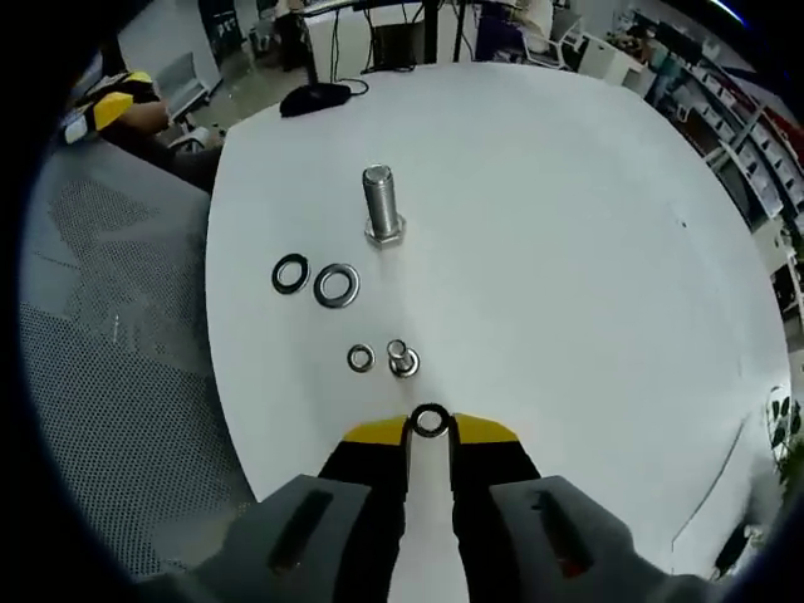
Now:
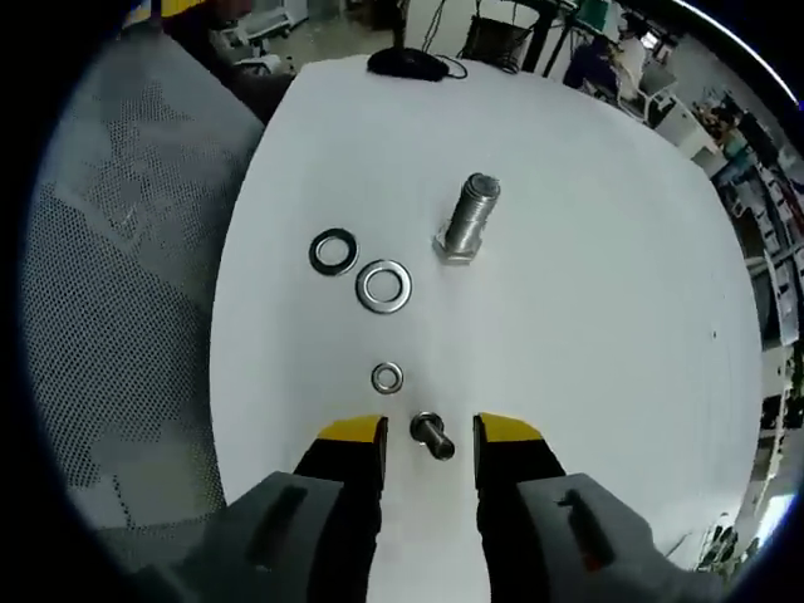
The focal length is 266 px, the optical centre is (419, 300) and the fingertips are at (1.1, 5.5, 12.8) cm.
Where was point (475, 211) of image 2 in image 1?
[381, 196]
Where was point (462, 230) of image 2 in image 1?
[382, 216]
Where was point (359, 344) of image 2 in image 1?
[331, 338]
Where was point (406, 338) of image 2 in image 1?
[365, 319]
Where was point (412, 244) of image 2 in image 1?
[349, 243]
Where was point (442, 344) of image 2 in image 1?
[398, 314]
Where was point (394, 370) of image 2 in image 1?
[365, 349]
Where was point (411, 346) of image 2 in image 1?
[371, 324]
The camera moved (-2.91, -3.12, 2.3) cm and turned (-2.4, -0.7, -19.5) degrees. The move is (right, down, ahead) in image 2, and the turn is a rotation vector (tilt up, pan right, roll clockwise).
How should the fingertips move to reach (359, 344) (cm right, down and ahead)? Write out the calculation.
Same point in image 1: (331, 338)
Lens distortion: small
Without the rotation = (331, 338) rotated by (2.4, 0.7, 19.5) degrees = (329, 296)
Shift in y = 296 − 344 = -48 px
Pixels from centre = 296 − 300 = -4 px
Depth = (focal length × move down − pixels from centre × move ahead) / shift = (266 × (-3.12) − (-4) × 2.3) / (-48) = (-829.92 − (-9.2)) / (-48) = -820.72 / (-48) = 17.1 cm
Right of the camera ≈ -4.0 cm
Down from the camera ≈ 2.9 cm
From the fingertips = (right, down, depth) − fingertips = (-4.0, 2.9, 17.1) − (1.1, 5.5, 12.8) = (-5.1, -2.6, 4.3) cm
Between the fingers? no
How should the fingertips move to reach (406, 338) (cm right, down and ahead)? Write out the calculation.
Same point in image 1: (365, 319)
Lens distortion: small
Without the rotation = (365, 319) rotated by (2.4, 0.7, 19.5) degrees = (367, 290)
Shift in y = 290 − 338 = -48 px
Pixels from centre = 290 − 300 = -10 px
Depth = (focal length × move down − pixels from centre × move ahead) / shift = (266 × (-3.12) − (-10) × 2.3) / (-48) = (-829.92 − (-23)) / (-48) = -806.92 / (-48) = 16.8 cm
Right of the camera = (x − centre x) × depth / focal length = (406 − 419) × 16.8 / 266 = -0.8 cm
Down from the camera = (y − centre y) × depth / focal length = (338 − 300) × 16.8 / 266 = 2.4 cm
From the fingertips = (right, down, depth) − fingertips = (-0.8, 2.4, 16.8) − (1.1, 5.5, 12.8) = (-1.9, -3.1, 4.0) cm
Between the fingers? no
